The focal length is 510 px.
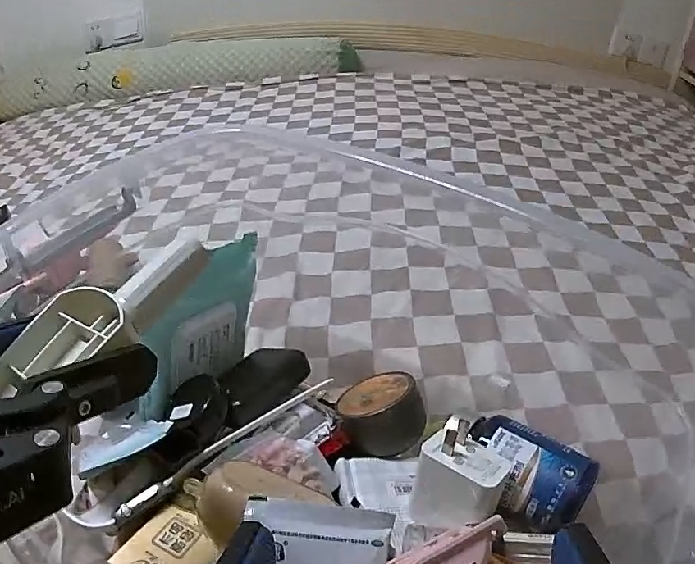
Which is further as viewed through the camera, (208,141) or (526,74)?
(526,74)

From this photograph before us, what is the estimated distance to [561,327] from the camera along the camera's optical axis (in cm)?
45.2

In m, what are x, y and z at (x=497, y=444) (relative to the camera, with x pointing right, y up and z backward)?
(0.081, -0.087, -0.256)

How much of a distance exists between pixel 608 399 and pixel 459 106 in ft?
2.277

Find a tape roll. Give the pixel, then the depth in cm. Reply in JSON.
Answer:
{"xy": [383, 411], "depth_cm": 30.0}

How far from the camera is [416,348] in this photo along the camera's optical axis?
436 mm

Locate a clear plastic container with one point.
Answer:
(492, 199)

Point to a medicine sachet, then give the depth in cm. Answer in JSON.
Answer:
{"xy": [322, 559], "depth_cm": 19.4}

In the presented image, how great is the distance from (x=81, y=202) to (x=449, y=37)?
3.610ft

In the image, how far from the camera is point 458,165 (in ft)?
2.370

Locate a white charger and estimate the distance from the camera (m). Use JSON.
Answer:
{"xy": [453, 477], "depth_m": 0.232}

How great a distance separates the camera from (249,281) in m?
0.367

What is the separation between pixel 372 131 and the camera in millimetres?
820

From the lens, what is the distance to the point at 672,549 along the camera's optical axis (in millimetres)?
262

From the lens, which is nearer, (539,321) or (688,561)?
(688,561)

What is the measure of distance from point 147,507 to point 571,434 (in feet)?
1.016

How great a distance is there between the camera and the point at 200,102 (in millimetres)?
985

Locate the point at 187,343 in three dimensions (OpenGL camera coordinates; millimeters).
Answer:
(-108, -37, -330)

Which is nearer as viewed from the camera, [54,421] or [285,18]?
[54,421]

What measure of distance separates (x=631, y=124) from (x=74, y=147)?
1103 millimetres

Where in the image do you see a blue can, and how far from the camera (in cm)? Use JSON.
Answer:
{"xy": [551, 477], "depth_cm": 23.4}

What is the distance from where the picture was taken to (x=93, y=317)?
0.182 meters

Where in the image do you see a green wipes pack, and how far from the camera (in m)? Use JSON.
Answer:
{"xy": [203, 321], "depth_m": 0.337}
